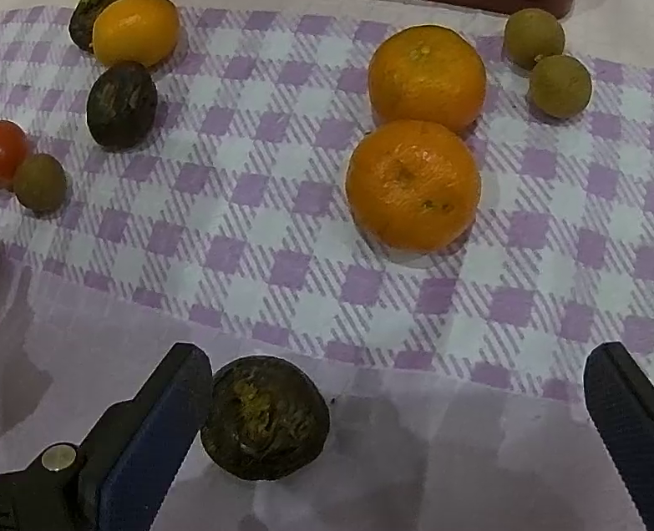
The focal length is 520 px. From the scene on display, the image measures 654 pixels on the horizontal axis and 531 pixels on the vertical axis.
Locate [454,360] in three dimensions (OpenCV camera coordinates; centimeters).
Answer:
(4.0, 3.1, 16.0)

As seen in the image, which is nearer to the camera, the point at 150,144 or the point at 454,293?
the point at 454,293

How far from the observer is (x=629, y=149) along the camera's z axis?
0.552ft

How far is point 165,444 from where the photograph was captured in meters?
0.09

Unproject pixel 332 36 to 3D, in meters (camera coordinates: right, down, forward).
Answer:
(0.000, -0.097, 0.204)

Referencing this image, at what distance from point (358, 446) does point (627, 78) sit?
0.18m

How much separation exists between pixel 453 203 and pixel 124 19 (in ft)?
0.52

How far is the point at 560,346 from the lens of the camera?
0.508 ft

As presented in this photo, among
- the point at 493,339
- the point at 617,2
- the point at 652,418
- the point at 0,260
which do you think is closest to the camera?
the point at 652,418

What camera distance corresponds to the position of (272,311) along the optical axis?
7.00 inches

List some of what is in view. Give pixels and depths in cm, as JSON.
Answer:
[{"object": "dark wrinkled fruit", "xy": [263, 418], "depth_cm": 14.2}]

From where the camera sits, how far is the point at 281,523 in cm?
15.7

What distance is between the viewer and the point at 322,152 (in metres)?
0.19

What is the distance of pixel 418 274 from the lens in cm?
17.2

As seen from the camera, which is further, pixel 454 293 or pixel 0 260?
pixel 0 260

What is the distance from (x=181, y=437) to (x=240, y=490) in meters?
0.08

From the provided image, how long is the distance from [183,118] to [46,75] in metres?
0.10

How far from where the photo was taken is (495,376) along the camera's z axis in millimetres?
155
